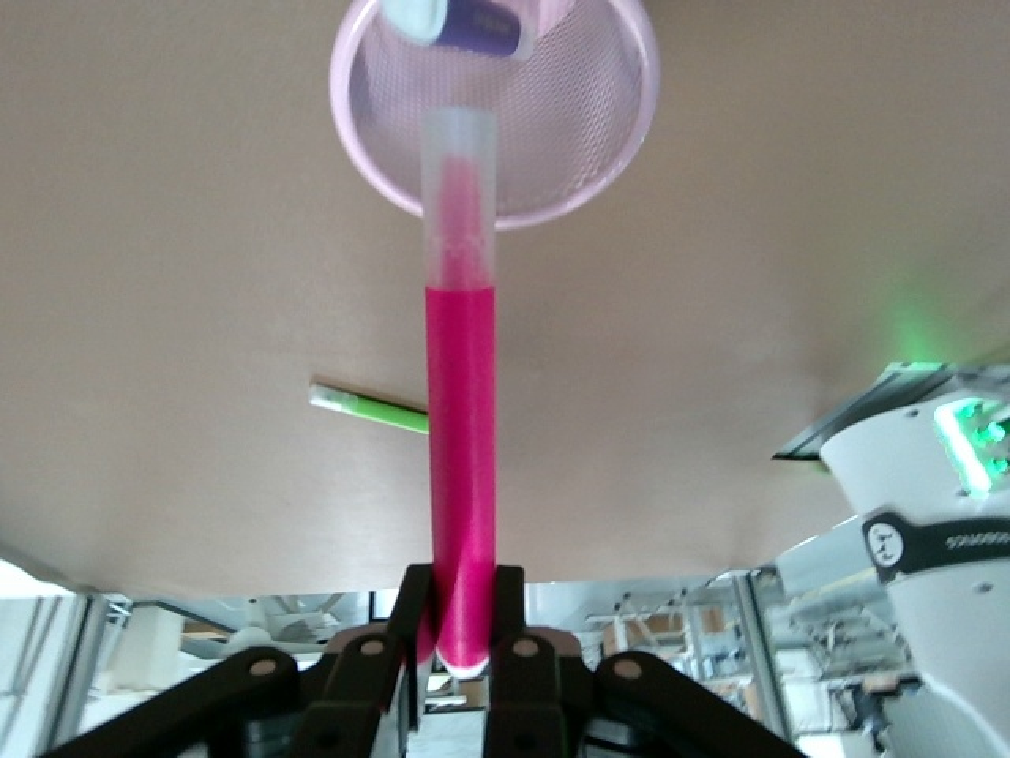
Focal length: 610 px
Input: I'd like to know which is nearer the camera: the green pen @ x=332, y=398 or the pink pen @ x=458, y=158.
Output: pink pen
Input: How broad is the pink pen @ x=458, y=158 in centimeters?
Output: 1.4
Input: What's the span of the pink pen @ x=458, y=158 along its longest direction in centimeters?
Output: 12.8
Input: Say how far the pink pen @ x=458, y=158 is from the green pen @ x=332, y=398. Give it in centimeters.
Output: 37.7
